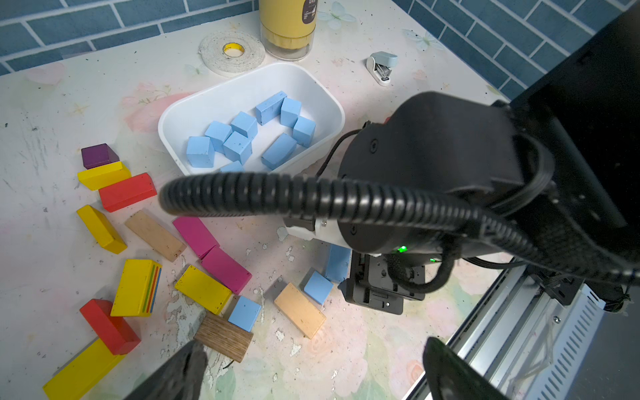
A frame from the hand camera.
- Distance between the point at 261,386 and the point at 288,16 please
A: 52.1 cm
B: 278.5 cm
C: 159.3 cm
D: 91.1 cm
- A
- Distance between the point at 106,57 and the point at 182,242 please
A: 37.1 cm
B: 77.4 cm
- A
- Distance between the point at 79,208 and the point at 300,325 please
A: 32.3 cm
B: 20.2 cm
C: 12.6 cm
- A
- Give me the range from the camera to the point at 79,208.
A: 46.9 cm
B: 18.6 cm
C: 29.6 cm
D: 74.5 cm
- C
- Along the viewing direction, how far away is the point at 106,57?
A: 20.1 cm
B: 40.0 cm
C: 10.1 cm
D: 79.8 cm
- B
